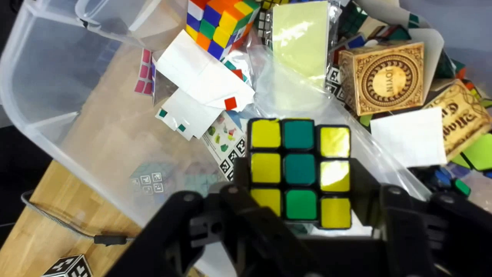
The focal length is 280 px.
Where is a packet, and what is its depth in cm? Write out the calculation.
Location: (301, 50)
Edges: (265, 34), (334, 45)
Apparent span = √((334 − 265)² + (45 − 34)²) = 70 px
Actual span ≈ 7.7 cm
Depth = focal length × actual span ÷ apparent span = 280 × 7.7 ÷ 70 = 30.8 cm
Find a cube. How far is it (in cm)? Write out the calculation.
Location: (300, 171)
Edges: (299, 118), (299, 222)
Apparent span = 222 − 118 = 104 px
Actual span ≈ 5.2 cm
Depth = focal length × actual span ÷ apparent span = 280 × 5.2 ÷ 104 = 14.0 cm
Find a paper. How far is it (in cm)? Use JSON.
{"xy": [407, 138], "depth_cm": 26.5}
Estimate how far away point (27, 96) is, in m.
0.202
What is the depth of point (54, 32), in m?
0.201
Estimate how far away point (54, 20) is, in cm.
19.4
